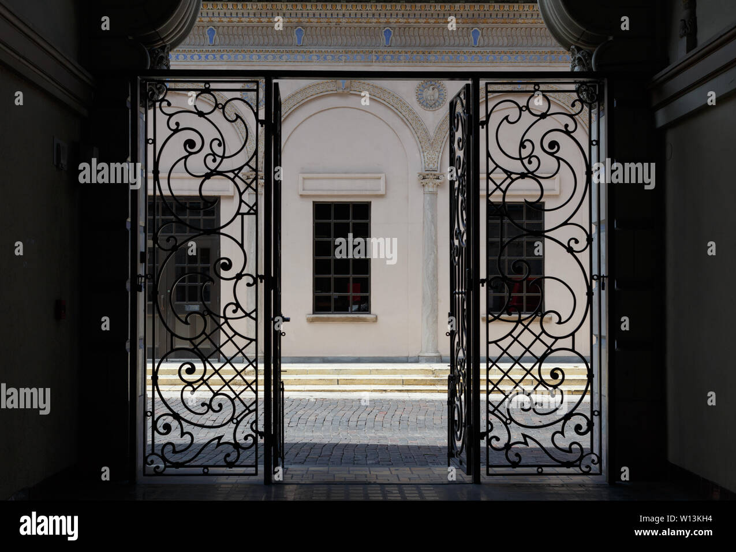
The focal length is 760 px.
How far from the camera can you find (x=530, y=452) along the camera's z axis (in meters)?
6.51

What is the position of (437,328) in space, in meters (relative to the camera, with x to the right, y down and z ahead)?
(1.14, 0.86, 12.32)

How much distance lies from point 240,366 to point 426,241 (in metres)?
3.58

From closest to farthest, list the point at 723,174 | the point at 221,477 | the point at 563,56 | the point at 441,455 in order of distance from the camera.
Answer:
the point at 723,174 < the point at 221,477 < the point at 441,455 < the point at 563,56

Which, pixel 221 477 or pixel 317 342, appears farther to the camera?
pixel 317 342

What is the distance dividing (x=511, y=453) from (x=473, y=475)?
1.64 m

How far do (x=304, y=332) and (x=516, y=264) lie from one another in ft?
24.0

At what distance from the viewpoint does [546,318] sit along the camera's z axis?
40.3 feet

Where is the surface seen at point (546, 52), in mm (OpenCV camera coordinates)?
(2893, -3619, 12258)

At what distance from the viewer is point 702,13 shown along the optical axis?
4584 millimetres

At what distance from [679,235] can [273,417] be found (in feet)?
9.72

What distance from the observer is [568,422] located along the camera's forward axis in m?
8.20

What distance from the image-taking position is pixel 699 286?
14.9 ft

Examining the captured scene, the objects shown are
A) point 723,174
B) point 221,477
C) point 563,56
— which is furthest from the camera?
point 563,56

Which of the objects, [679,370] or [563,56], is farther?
[563,56]

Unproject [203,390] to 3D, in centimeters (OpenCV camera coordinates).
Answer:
(-230, 159, 1055)

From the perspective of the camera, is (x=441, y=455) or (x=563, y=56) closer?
(x=441, y=455)

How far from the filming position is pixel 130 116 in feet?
16.3

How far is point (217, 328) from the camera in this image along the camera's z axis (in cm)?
495

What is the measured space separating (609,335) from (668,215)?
2.89 feet

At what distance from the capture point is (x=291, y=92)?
12223mm

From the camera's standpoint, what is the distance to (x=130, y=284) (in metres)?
4.98

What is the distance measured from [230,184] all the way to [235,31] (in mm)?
2460
